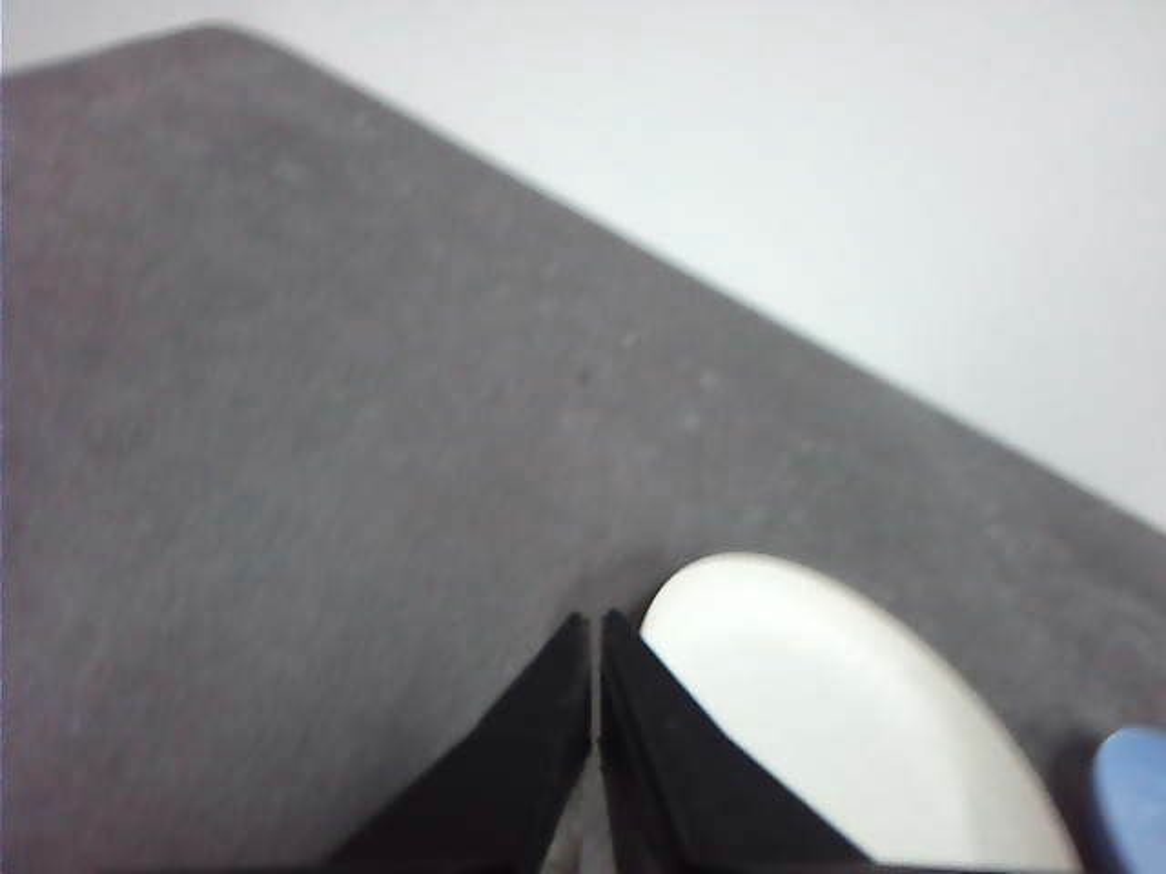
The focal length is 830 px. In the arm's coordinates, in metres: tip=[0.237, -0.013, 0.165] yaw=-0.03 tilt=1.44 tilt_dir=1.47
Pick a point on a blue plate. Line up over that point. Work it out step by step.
Blue plate: pixel (1132, 802)
Going straight down, the gripper lands: below the picture
Error right in the picture ≈ 0.366 m
Error up in the picture ≈ 0.183 m
Picture right, in the arm's axes = (cos(yaw), sin(yaw)) = (cos(-0.03), sin(-0.03)) = (1.000, -0.030)
Picture up, in the arm's axes = (-sin(yaw), cos(yaw)) = (0.030, 1.000)
Move = error right · picture right + error up · picture up = 0.366 · (1.000, -0.030) + 0.183 · (0.030, 1.000) = (0.371, 0.172) m
Target = tip + move = (0.237, -0.013) + (0.371, 0.172) = (0.608, 0.159) m
Distance to move = √(0.371² + 0.172²) = 0.409 m
Lined up before the move (within 0.02 m)? 0.409 ≥ 0.02, so no
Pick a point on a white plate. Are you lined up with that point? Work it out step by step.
White plate: pixel (838, 729)
Going straight down, the gripper lands: below the picture
Error right in the picture ≈ 0.181 m
Error up in the picture ≈ 0.160 m
Picture right, in the arm's axes = (cos(yaw), sin(yaw)) = (cos(-0.03), sin(-0.03)) = (1.000, -0.030)
Picture up, in the arm's axes = (-sin(yaw), cos(yaw)) = (0.030, 1.000)
Move = error right · picture right + error up · picture up = 0.181 · (1.000, -0.030) + 0.160 · (0.030, 1.000) = (0.186, 0.155) m
Target = tip + move = (0.237, -0.013) + (0.186, 0.155) = (0.423, 0.142) m
Distance to move = √(0.186² + 0.155²) = 0.242 m
Lined up (within 0.02 m)? 0.242 ≥ 0.02, so no
